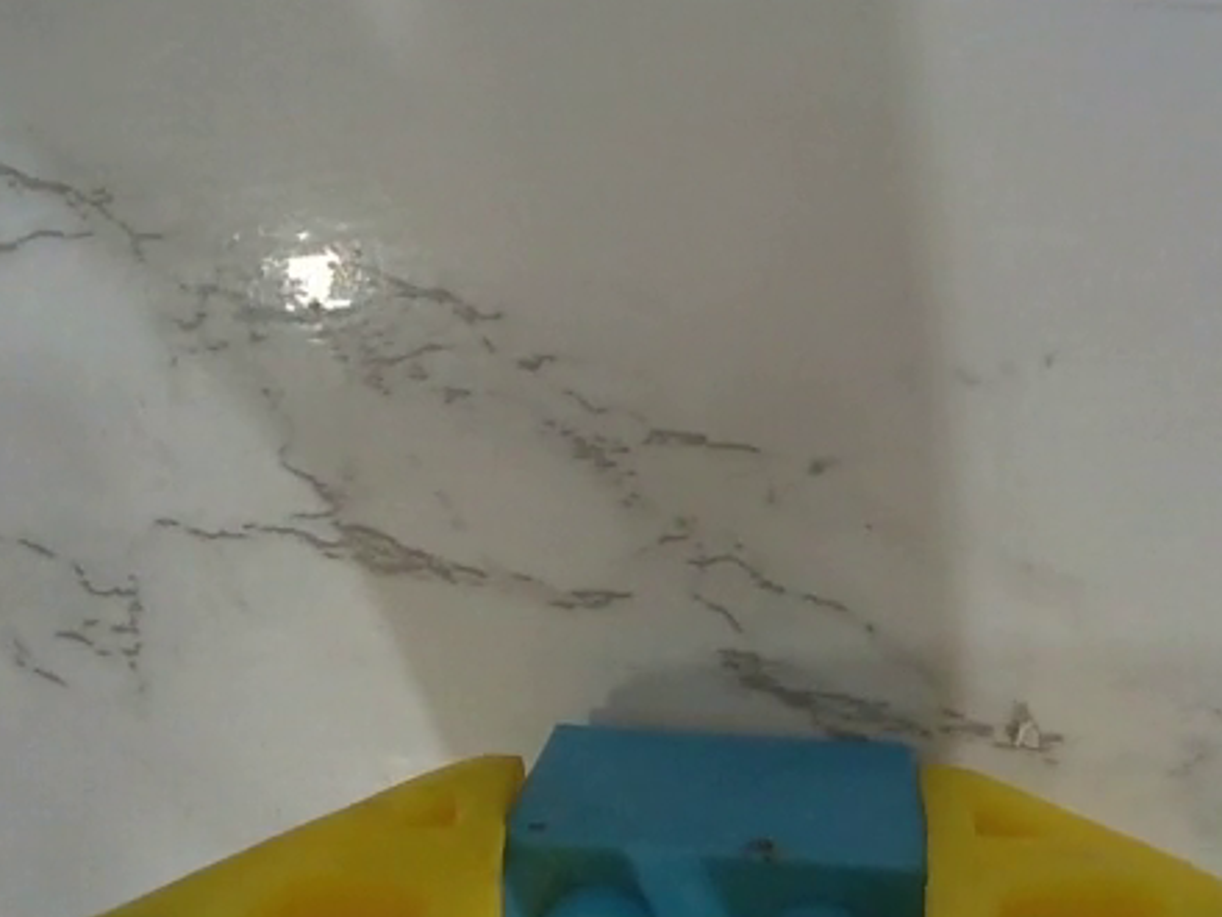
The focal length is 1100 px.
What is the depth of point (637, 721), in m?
0.099
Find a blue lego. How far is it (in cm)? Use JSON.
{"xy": [709, 890], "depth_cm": 7.7}
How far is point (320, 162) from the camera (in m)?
0.097
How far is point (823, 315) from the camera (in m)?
0.090
